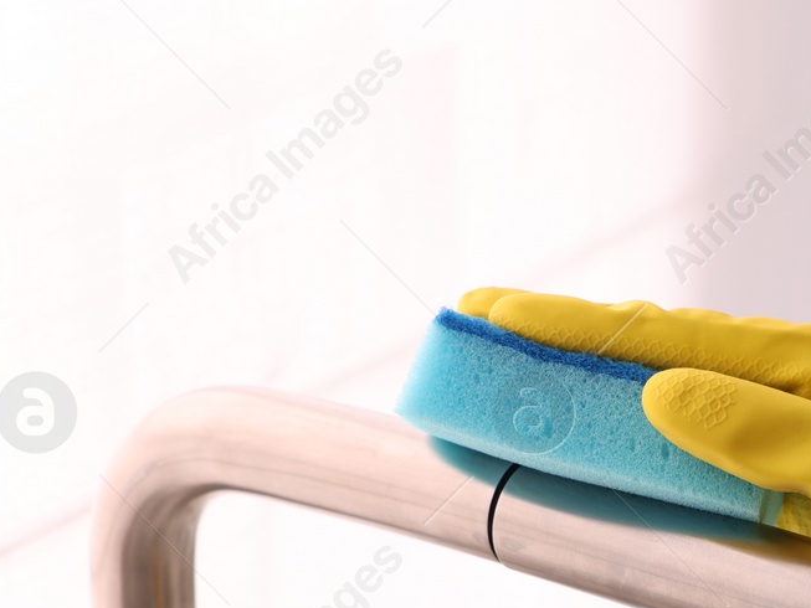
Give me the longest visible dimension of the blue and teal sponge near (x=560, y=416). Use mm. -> around 80 millimeters
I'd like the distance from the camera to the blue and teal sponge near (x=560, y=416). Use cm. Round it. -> The depth is 57 centimeters.
